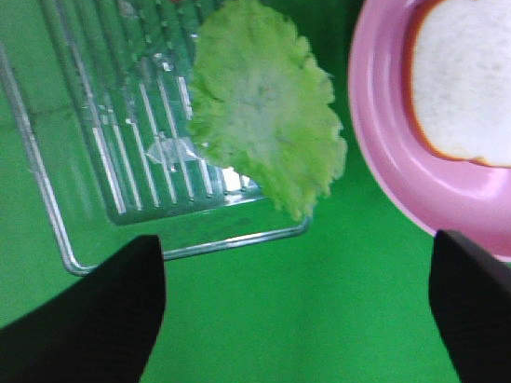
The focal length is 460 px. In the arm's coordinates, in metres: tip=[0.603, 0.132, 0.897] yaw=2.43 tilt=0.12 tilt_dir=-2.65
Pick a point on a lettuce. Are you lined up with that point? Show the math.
Lettuce: at (263, 122)
Going straight down, the gripper lands at: (282, 150)
Gap right in the image ≈ -0.010 m
Gap up in the image ≈ 0.011 m
Image right, in the arm's axes = (cos(yaw), sin(yaw)) = (cos(2.43), sin(2.43)) = (-0.757, 0.653)
Image up, in the arm's axes = (-sin(yaw), cos(yaw)) = (-0.653, -0.757)
Move = gap right × image right + gap up × image up = -0.010 × (-0.757, 0.653) + 0.011 × (-0.653, -0.757) = (0.000, -0.015) m
Target = tip + move = (0.603, 0.132) + (0.000, -0.015) = (0.603, 0.117) m
Length of the move = √(0.000² + (-0.015)²) = 0.015 m
Lined up (within 0.02 m)? 0.015 < 0.02, so yes
